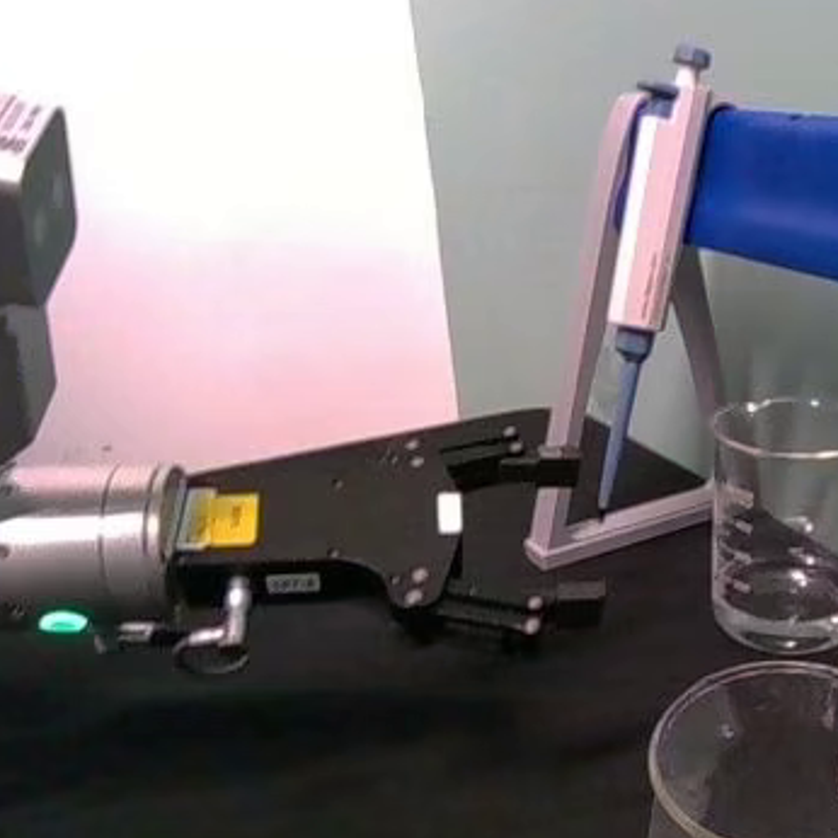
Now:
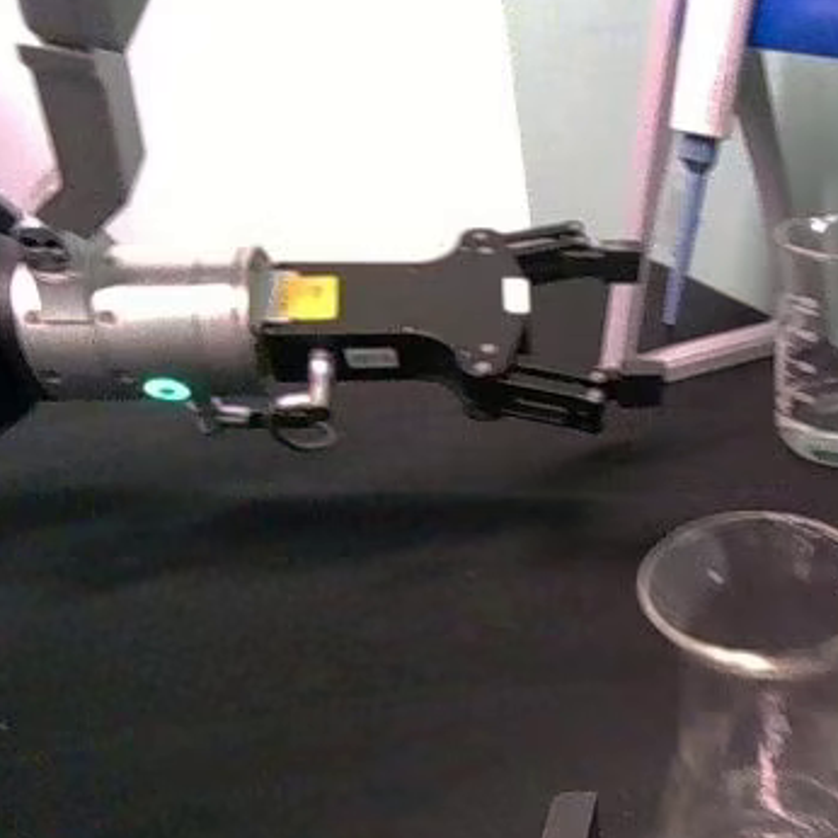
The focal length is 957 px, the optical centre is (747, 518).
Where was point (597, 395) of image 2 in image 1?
[534, 624]
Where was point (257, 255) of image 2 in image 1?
[173, 473]
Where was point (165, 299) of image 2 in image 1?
[69, 529]
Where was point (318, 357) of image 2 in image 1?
[235, 586]
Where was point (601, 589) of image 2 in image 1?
[533, 804]
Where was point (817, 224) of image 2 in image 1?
[751, 407]
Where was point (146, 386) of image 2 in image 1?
[40, 620]
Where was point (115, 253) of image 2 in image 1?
[14, 479]
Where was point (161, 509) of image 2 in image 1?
[45, 714]
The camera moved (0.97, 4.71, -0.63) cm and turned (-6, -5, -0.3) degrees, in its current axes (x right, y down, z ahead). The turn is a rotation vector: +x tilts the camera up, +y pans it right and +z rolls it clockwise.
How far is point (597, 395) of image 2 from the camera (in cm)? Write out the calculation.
Same point in image 1: (534, 624)
Lens distortion: small
Corrected for the turn = (534, 624) rotated by (6, 5, 0.3) degrees = (621, 522)
Shift in y = 522 - 395 = 127 px
Pixels from centre = 522 - 518 = 4 px
Depth = (focal length * move down - pixels from centre * move ahead) / shift = (957 * 4.71 - 4 * (-0.63)) / 127 = (4507.47 - (-2.52)) / 127 = 4509.99 / 127 = 35.5 cm
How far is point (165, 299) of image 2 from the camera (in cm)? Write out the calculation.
Same point in image 1: (69, 529)
Lens distortion: too large to triangulate
Depth by eye: about 33.3 cm
